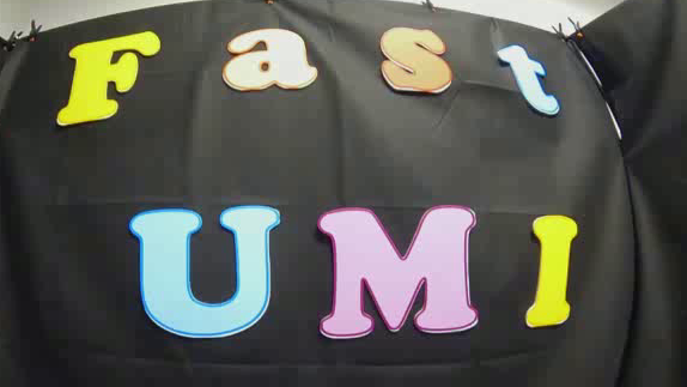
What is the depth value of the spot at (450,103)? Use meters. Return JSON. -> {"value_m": 0.975}
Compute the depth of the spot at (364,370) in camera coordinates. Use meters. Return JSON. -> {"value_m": 0.747}
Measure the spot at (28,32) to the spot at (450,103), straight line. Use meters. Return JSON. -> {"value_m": 1.290}
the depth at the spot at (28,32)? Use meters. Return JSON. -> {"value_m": 0.863}
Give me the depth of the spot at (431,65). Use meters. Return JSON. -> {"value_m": 1.004}
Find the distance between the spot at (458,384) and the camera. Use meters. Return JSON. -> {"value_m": 0.765}
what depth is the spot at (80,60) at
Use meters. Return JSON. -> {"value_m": 0.846}
